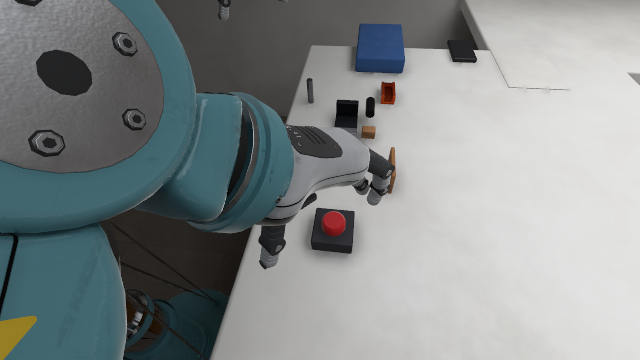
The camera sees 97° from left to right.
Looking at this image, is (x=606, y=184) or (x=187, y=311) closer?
(x=606, y=184)

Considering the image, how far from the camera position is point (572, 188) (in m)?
0.716

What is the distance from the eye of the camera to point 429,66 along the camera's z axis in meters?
1.100

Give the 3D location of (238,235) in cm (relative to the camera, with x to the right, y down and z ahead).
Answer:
(-48.9, 33.3, 169.9)

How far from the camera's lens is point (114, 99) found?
0.065 m

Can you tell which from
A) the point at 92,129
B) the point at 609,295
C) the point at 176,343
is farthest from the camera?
the point at 176,343

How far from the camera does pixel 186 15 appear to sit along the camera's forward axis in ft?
6.076

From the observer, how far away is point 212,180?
0.093 meters

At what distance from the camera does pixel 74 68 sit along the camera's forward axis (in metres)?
0.059

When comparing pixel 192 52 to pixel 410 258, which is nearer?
pixel 410 258

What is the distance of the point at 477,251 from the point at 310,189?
1.969 feet

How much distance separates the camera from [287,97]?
2245 mm

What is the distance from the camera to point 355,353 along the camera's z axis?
507mm

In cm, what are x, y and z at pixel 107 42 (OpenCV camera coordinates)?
(-4.8, -3.1, 6.3)

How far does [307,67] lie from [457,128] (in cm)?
61.0

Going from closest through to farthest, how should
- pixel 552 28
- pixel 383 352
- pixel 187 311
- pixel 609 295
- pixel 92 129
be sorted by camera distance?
pixel 92 129 → pixel 383 352 → pixel 609 295 → pixel 187 311 → pixel 552 28

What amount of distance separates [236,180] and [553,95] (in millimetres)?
1216

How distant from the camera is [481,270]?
593mm

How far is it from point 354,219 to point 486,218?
31.1 cm

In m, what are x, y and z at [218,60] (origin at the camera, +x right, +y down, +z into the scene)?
(-0.743, -0.875, 2.074)

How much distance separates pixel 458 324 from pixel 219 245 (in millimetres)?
1419

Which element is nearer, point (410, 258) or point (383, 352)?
point (383, 352)
